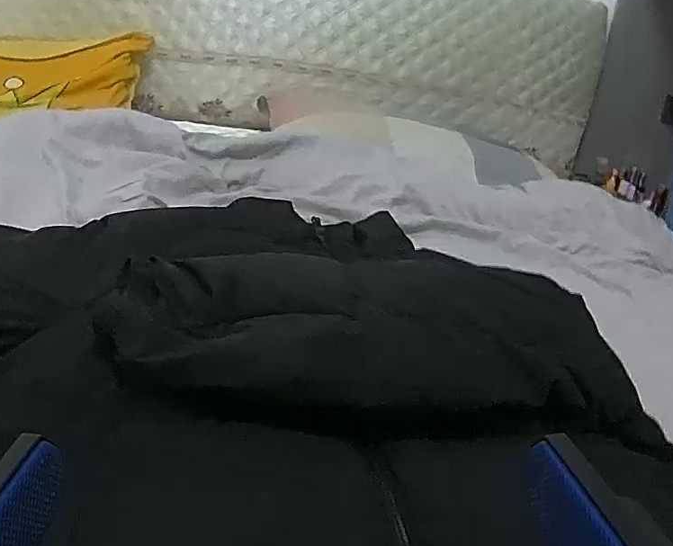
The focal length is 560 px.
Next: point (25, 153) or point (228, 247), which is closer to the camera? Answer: Point (228, 247)
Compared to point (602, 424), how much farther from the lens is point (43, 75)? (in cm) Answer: 57.1cm
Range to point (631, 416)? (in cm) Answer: 42.9cm
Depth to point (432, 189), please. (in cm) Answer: 87.4cm
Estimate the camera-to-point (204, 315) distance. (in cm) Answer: 39.4cm
